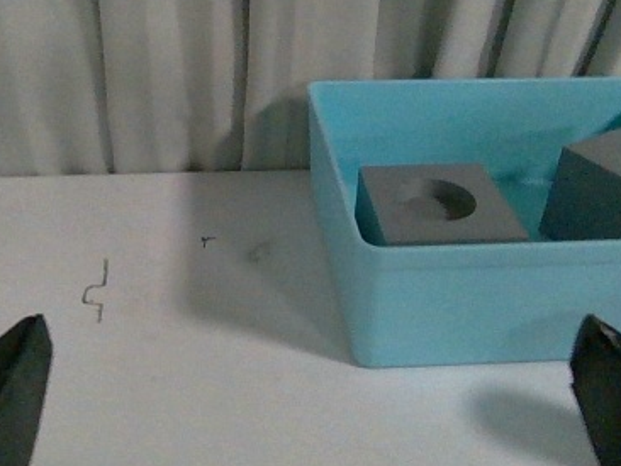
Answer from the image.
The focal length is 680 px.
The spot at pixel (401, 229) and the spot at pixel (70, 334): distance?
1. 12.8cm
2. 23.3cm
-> 2.
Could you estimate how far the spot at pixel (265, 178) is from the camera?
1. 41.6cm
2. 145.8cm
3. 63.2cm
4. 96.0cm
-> 3.
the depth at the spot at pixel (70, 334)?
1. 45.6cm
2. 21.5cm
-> 1.
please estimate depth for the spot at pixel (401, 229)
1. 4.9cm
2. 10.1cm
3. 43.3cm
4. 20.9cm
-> 3.
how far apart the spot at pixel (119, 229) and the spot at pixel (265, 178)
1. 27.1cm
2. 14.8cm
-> 2.
